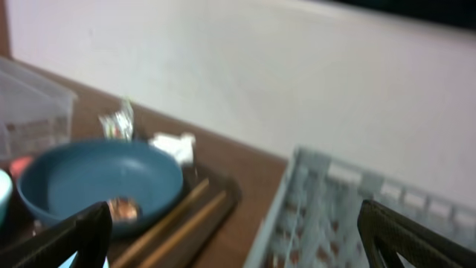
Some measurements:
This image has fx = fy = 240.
lateral gap to the white tissue = left by 125mm
the white tissue distance along gripper axis = 366mm
